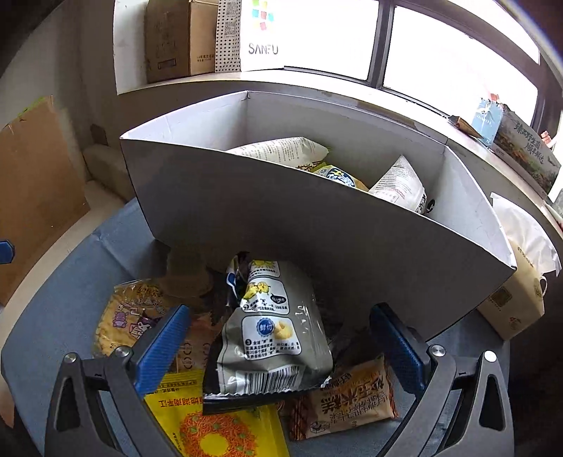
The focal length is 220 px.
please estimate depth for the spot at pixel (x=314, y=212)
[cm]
10.2 centimeters.
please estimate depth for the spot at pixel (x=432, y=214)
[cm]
21.0 centimeters.
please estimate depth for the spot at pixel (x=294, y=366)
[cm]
7.7 centimeters.
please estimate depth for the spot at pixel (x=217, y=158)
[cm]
10.3 centimeters.
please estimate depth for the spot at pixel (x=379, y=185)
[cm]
18.7 centimeters.
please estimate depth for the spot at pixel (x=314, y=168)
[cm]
24.6 centimeters.
